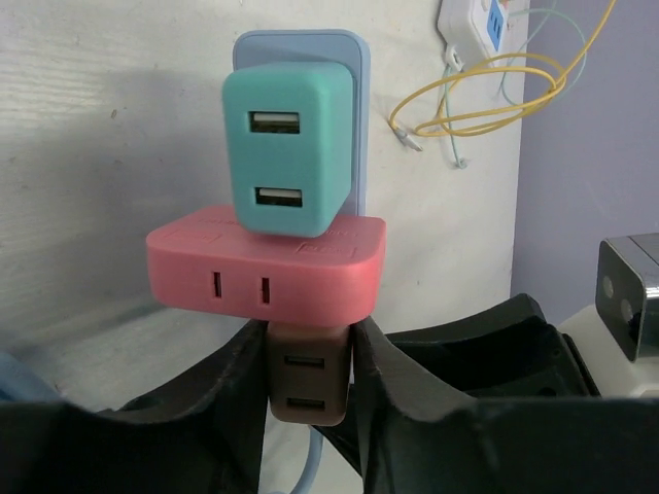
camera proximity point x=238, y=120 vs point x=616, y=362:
point x=238, y=120
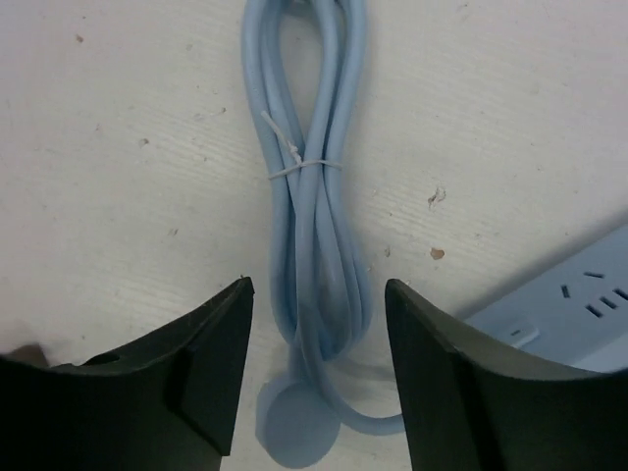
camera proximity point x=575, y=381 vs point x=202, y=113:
point x=575, y=381
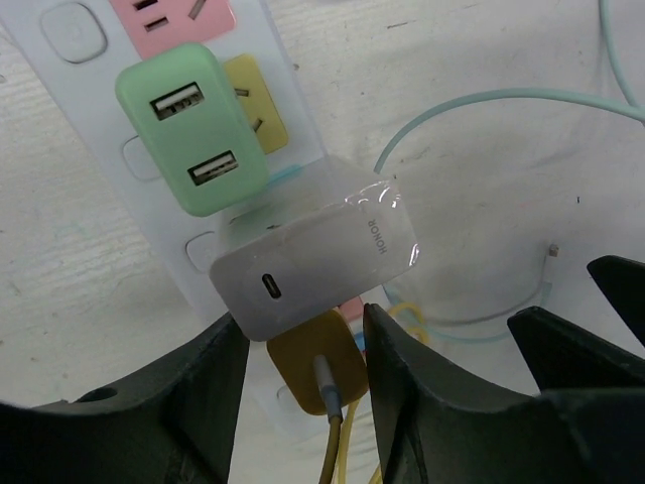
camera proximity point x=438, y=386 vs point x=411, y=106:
point x=438, y=386
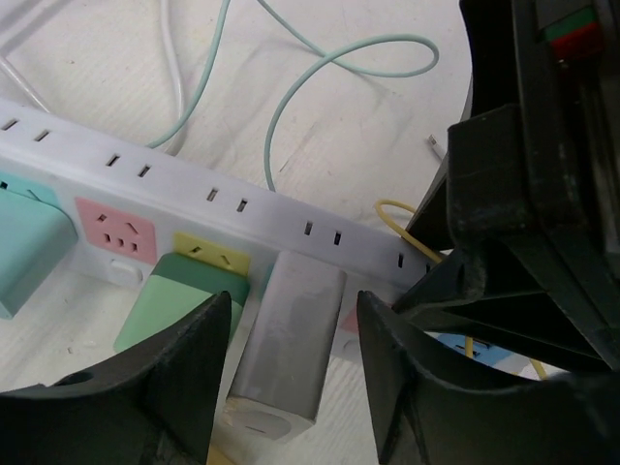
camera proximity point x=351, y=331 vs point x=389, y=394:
point x=389, y=394
